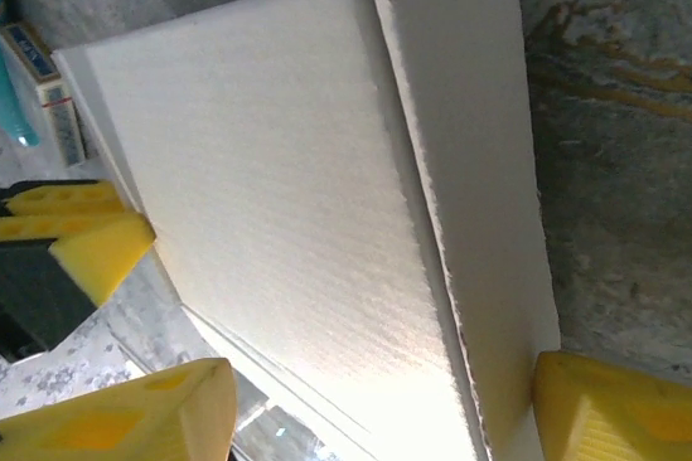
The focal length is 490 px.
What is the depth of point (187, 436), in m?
0.073
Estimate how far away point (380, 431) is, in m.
0.131
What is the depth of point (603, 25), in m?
0.079
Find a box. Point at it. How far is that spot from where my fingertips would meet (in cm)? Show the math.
Where the fingertips would meet: pixel (384, 378), depth ≈ 9.3 cm
Box: pixel (42, 91), depth ≈ 30.4 cm
Forward = object depth − fingertip depth = 30.4 − 9.3 = 21.1 cm
Right of the fingertips ≈ -21.1 cm
Down from the fingertips ≈ -9.8 cm
Distance = √(forward² + right² + down²) = √(21.1² + (-21.1)² + (-9.8)²) = 31.4 cm
